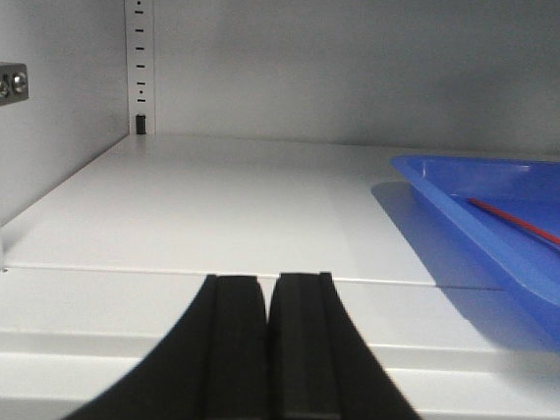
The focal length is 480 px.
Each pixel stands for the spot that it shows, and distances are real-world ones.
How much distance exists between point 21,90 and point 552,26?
0.57m

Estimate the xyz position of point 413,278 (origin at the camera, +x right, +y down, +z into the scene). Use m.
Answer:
(0.071, 0.036, 0.262)

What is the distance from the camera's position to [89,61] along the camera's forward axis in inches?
16.78

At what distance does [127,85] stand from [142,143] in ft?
0.27

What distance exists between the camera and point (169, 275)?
0.812ft

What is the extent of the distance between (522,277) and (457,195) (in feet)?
0.67

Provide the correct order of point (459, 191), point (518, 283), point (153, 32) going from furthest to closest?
1. point (153, 32)
2. point (459, 191)
3. point (518, 283)

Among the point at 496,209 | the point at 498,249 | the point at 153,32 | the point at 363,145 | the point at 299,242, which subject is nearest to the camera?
the point at 498,249

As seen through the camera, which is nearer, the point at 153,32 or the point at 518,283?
the point at 518,283

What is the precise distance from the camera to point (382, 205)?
373 millimetres

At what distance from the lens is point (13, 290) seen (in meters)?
0.22

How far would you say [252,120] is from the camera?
57.8 centimetres

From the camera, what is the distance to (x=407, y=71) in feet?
1.86

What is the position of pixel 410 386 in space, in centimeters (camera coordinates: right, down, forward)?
(4.9, 6.6, 18.9)

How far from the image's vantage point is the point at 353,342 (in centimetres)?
9.2

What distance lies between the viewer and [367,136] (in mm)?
589

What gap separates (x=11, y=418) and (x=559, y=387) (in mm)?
203

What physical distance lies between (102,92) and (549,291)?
1.375 ft

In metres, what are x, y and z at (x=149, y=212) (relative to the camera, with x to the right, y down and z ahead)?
(-0.089, 0.002, 0.329)

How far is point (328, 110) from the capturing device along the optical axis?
57.7 centimetres

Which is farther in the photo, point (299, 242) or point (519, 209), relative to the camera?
point (519, 209)

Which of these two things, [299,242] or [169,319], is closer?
[169,319]

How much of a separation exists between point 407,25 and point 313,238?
0.36 metres
